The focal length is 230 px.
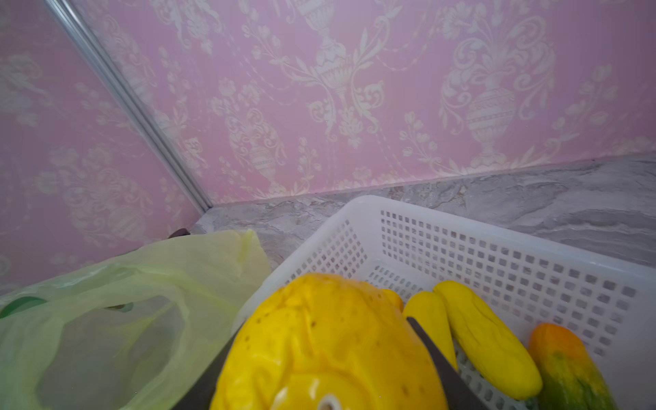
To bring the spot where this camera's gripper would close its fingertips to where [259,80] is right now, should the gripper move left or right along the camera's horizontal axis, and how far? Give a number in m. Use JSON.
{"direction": "left", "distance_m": 0.162}

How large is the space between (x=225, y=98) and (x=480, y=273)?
637 mm

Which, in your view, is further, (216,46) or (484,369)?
(216,46)

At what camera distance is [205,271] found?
29.4cm

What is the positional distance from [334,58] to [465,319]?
46.4 centimetres

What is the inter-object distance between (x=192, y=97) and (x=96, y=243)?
0.424 metres

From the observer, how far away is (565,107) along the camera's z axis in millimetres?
408

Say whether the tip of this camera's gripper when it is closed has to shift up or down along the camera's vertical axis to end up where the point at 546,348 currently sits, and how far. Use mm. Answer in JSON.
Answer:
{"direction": "down", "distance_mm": 74}

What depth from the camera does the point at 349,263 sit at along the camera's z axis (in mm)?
390

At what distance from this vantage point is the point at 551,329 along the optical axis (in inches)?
8.62

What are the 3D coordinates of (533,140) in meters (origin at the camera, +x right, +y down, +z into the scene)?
(0.400, -0.108, 0.452)

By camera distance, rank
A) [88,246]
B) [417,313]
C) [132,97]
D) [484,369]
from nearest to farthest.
[484,369], [417,313], [88,246], [132,97]

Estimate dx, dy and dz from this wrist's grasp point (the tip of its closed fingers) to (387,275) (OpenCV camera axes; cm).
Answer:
(9.6, 6.4, 27.9)

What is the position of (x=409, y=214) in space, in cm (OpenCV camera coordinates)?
(11.5, 2.0, 33.2)

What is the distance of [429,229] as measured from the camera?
31.9cm

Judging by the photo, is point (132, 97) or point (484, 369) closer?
point (484, 369)

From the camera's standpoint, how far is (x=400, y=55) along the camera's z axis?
431 mm

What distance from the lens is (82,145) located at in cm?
57.1

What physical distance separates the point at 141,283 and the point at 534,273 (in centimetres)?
41.5

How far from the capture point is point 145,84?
635mm

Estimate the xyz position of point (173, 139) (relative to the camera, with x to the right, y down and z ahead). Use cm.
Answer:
(-49.3, -17.7, 72.4)

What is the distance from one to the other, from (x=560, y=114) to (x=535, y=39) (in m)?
0.139

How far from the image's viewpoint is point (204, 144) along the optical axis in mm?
697

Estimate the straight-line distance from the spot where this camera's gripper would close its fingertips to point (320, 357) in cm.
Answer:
3.7

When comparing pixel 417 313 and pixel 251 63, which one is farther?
pixel 251 63

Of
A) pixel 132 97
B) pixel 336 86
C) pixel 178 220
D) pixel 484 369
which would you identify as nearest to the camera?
pixel 484 369

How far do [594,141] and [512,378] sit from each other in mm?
474
